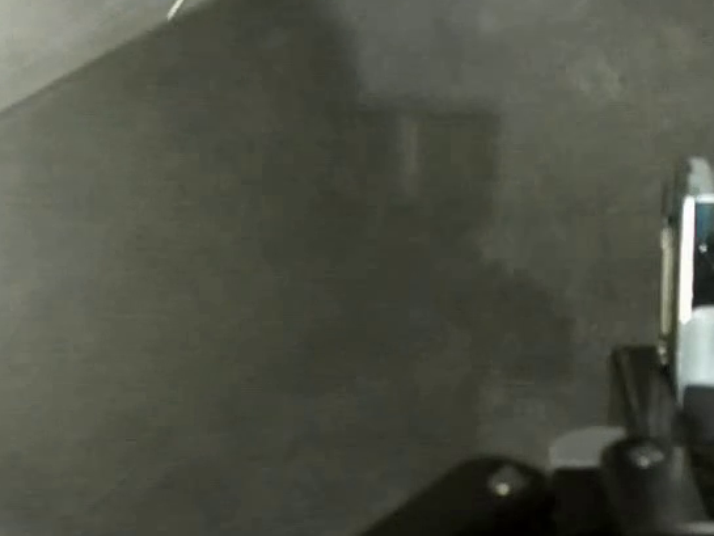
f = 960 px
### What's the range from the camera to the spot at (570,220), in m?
~0.339 metres

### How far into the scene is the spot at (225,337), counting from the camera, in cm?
~34.9 centimetres

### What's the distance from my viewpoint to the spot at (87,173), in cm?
~32.8 centimetres

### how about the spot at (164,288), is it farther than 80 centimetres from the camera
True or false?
False

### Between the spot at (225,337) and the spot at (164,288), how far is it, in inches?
~1.0 inches

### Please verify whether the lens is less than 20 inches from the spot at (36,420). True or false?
True

